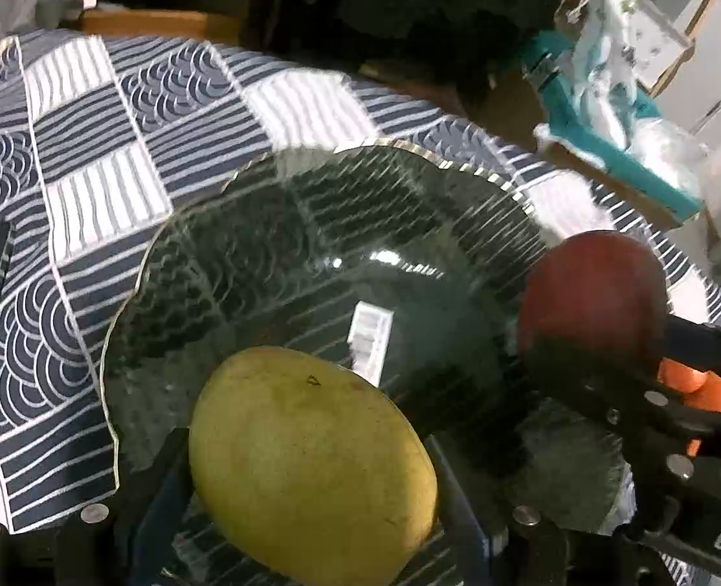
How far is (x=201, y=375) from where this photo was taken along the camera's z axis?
0.177 meters

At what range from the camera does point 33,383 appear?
0.141 m

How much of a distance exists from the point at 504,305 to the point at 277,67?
0.217 m

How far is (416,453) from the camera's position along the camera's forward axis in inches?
3.49

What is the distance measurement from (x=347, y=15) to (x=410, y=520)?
504 mm

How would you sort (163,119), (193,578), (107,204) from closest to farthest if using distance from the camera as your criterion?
(193,578) < (107,204) < (163,119)

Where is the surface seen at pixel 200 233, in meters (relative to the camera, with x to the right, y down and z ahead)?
(-0.085, -0.033, 0.200)

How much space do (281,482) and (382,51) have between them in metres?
0.775

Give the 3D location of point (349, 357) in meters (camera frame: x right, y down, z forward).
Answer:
(-0.005, 0.032, 0.199)

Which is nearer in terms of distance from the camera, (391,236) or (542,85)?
(391,236)

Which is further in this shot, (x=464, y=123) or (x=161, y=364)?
(x=464, y=123)

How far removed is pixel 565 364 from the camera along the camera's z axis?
10.9 cm

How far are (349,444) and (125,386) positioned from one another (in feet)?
0.442

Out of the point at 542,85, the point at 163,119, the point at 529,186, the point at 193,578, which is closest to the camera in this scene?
the point at 193,578

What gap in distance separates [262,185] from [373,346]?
0.108 m

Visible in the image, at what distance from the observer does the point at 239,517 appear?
75mm

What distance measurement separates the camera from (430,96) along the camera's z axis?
25.98 inches

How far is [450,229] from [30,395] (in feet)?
0.830

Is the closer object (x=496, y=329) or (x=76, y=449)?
(x=76, y=449)

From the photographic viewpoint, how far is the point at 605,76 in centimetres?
42.9

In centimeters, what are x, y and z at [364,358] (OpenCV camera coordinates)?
(0.2, 3.3, 20.0)

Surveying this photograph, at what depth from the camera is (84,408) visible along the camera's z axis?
0.147 metres

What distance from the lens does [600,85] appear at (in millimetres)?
440
